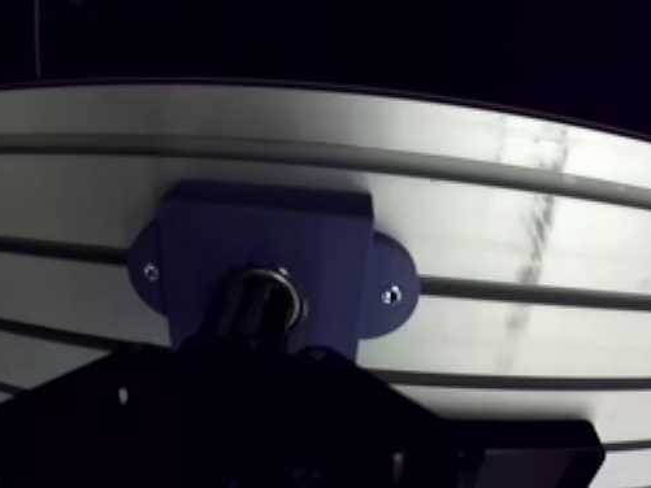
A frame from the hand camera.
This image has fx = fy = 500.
Q1. Estimate the real-world distance between the spot at column 12, row 296 and the spot at column 337, row 121. Report lengths in meters. Tell me briefly.
A1. About 0.184 m, straight-line.

Q2. depth of the spot at column 27, row 356
Report lengths in meters. Tell me briefly.
A2. Estimated at 0.235 m.

Q3. how far the spot at column 541, row 226 from the spot at column 568, row 365
Report lengths in meters. Tell me briefly.
A3. About 0.077 m apart.

Q4. Is the spot at column 568, row 365 further away from the camera than the spot at column 541, row 226?
A4. yep

Q5. how far between the spot at column 27, row 356 and the spot at column 322, row 288
Report lengths in meters. Tell me briefly.
A5. About 0.180 m, straight-line.

Q6. What's the range from the camera to the spot at column 37, row 291? Report lengths in meters. Tell me briefly.
A6. It's roughly 0.215 m from the lens.

